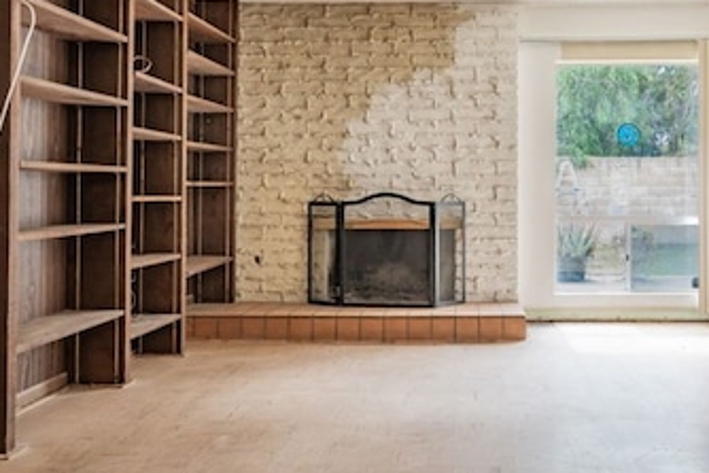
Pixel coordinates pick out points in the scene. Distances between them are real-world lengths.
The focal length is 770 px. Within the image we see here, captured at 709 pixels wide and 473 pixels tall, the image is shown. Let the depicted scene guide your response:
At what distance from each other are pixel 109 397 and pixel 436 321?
2.06 metres

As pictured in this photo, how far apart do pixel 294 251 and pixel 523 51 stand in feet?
7.40

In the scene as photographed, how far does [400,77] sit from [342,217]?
1.10 meters

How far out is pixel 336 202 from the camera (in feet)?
18.5

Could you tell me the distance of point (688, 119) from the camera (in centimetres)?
549

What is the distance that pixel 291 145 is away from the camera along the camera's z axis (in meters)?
5.76

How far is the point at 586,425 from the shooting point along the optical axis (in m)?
3.19

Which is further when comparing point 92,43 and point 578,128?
point 578,128

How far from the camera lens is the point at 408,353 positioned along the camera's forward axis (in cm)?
474

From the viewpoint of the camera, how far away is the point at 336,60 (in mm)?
5671

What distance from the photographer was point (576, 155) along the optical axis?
5.65 metres

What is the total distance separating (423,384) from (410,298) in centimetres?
155

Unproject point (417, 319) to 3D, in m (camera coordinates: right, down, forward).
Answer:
(0.42, 0.54, 5.14)

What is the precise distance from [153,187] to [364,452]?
247 cm

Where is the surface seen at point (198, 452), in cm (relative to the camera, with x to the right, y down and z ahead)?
(-56, 79, 307)

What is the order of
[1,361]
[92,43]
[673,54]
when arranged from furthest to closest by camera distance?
[673,54]
[92,43]
[1,361]

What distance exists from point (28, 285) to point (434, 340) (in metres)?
2.42

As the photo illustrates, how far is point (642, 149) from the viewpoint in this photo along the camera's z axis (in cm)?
555

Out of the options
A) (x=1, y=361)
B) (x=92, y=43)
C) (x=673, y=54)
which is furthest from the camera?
(x=673, y=54)

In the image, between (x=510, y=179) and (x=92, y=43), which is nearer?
(x=92, y=43)

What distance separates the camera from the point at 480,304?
545cm

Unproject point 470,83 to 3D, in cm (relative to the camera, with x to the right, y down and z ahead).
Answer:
(85, -112, 552)

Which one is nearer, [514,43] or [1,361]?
[1,361]
